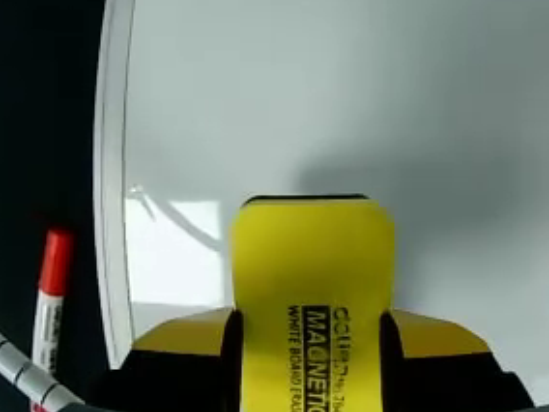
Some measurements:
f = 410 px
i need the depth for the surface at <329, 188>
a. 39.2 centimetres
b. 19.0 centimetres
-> b
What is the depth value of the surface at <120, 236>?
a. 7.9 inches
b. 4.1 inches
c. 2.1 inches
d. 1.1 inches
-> a
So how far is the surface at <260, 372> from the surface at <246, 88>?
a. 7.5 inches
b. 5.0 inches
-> b
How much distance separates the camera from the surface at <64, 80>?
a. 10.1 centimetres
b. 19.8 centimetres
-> b
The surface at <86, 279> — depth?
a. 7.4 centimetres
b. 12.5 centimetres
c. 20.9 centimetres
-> c
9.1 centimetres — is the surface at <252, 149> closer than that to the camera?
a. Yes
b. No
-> b
